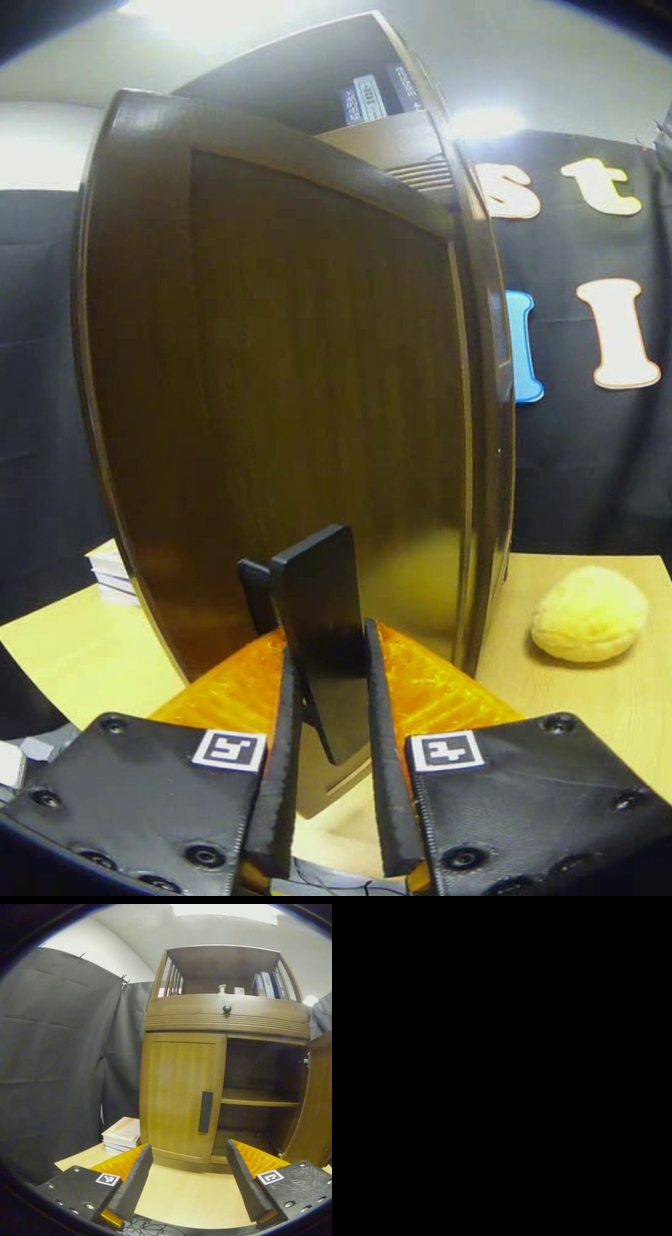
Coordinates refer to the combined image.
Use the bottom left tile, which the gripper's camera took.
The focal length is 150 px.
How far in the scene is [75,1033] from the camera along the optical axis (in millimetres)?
907

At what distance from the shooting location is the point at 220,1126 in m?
0.765

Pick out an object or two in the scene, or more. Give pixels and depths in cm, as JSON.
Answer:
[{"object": "shoe cabinet", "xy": [227, 1020], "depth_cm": 41.5}]

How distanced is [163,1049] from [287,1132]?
596 mm

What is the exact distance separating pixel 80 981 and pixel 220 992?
112.1cm

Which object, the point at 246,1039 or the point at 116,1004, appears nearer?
the point at 246,1039

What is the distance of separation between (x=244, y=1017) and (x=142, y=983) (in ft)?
3.875

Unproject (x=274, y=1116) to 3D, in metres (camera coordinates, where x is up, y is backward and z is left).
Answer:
(-0.267, -0.564, -0.538)

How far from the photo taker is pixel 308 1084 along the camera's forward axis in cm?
29.9

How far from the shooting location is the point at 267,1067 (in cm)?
67.2

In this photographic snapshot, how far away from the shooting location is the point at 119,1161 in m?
0.101

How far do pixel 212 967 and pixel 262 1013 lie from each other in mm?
517

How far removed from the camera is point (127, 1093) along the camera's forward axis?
3.715ft

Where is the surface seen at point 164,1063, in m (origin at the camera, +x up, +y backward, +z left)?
(0.027, -0.499, 0.006)

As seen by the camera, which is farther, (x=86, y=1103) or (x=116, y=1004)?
(x=116, y=1004)

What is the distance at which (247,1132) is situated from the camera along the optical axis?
66.9cm

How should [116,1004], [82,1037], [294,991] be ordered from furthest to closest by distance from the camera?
1. [116,1004]
2. [82,1037]
3. [294,991]

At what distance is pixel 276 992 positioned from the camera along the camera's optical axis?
17.14 inches
